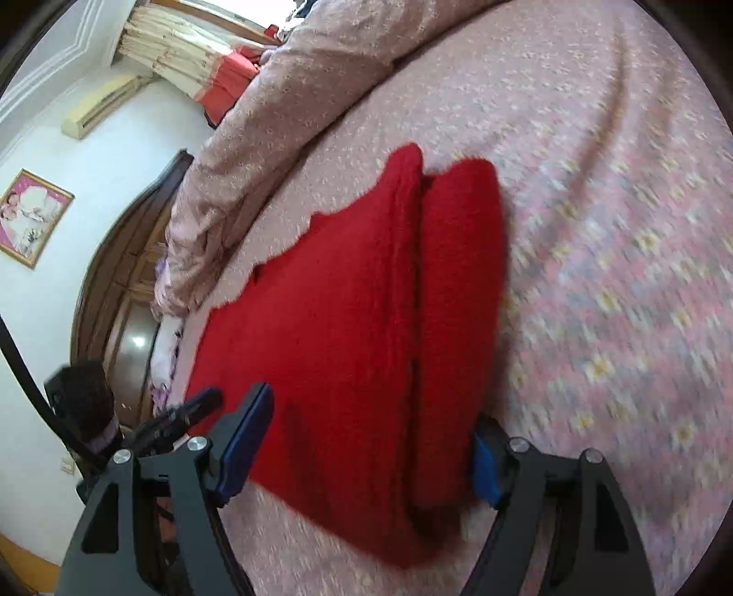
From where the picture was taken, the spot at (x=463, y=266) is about 4 in away.
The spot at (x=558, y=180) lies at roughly 4 in from the camera.
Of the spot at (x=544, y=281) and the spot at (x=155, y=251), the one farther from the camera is the spot at (x=155, y=251).
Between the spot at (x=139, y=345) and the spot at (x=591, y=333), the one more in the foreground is the spot at (x=591, y=333).
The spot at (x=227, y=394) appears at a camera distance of 9 in.
